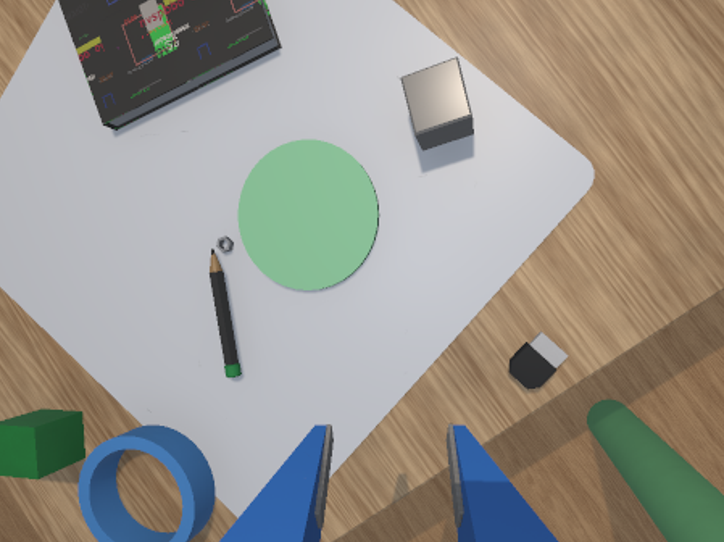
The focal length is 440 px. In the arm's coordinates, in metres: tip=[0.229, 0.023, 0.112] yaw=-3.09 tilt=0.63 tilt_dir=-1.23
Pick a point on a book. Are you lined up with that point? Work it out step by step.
Book: at (158, 21)
Spot straight below the gripper: (436, 355)
Gap right in the picture ≈ -0.185 m
Gap up in the picture ≈ 0.217 m
Picture right, in the arm's axes = (cos(yaw), sin(yaw)) = (cos(-3.09), sin(-3.09)) = (-0.999, -0.052)
Picture up, in the arm's axes = (-sin(yaw), cos(yaw)) = (0.052, -0.999)
Move = gap right × picture right + gap up × picture up = -0.185 × (-0.999, -0.052) + 0.217 × (0.052, -0.999) = (0.196, -0.207) m
Goal = tip + move = (0.229, 0.023) + (0.196, -0.207) = (0.425, -0.184) m
Distance to move = √(0.196² + (-0.207)²) = 0.285 m
Lined up (within 0.02 m)? 0.285 ≥ 0.02, so no
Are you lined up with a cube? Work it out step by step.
Cube: at (439, 104)
Spot straight below the gripper: (436, 355)
Gap right in the picture ≈ 0.003 m
Gap up in the picture ≈ 0.146 m
Picture right, in the arm's axes = (cos(yaw), sin(yaw)) = (cos(-3.09), sin(-3.09)) = (-0.999, -0.052)
Picture up, in the arm's axes = (-sin(yaw), cos(yaw)) = (0.052, -0.999)
Move = gap right × picture right + gap up × picture up = 0.003 × (-0.999, -0.052) + 0.146 × (0.052, -0.999) = (0.005, -0.146) m
Goal = tip + move = (0.229, 0.023) + (0.005, -0.146) = (0.234, -0.123) m
Distance to move = √(0.005² + (-0.146)²) = 0.146 m
Lined up (within 0.02 m)? 0.146 ≥ 0.02, so no
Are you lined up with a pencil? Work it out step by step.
Pencil: at (224, 318)
Spot straight below the gripper: (436, 355)
Gap right in the picture ≈ -0.146 m
Gap up in the picture ≈ 0.022 m
Picture right, in the arm's axes = (cos(yaw), sin(yaw)) = (cos(-3.09), sin(-3.09)) = (-0.999, -0.052)
Picture up, in the arm's axes = (-sin(yaw), cos(yaw)) = (0.052, -0.999)
Move = gap right × picture right + gap up × picture up = -0.146 × (-0.999, -0.052) + 0.022 × (0.052, -0.999) = (0.147, -0.014) m
Goal = tip + move = (0.229, 0.023) + (0.147, -0.014) = (0.376, 0.009) m
Distance to move = √(0.147² + (-0.014)²) = 0.148 m
Lined up (within 0.02 m)? 0.148 ≥ 0.02, so no
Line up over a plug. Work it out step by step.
Plug: at (536, 362)
Spot straight below the gripper: (436, 355)
Gap right in the picture ≈ 0.062 m
Gap up in the picture ≈ 0.000 m
Picture right, in the arm's axes = (cos(yaw), sin(yaw)) = (cos(-3.09), sin(-3.09)) = (-0.999, -0.052)
Picture up, in the arm's axes = (-sin(yaw), cos(yaw)) = (0.052, -0.999)
Move = gap right × picture right + gap up × picture up = 0.062 × (-0.999, -0.052) + 0.000 × (0.052, -0.999) = (-0.062, -0.003) m
Goal = tip + move = (0.229, 0.023) + (-0.062, -0.003) = (0.167, 0.020) m
Distance to move = √((-0.062)² + (-0.003)²) = 0.062 m
Already lined up (within 0.02 m)? 0.062 ≥ 0.02, so no
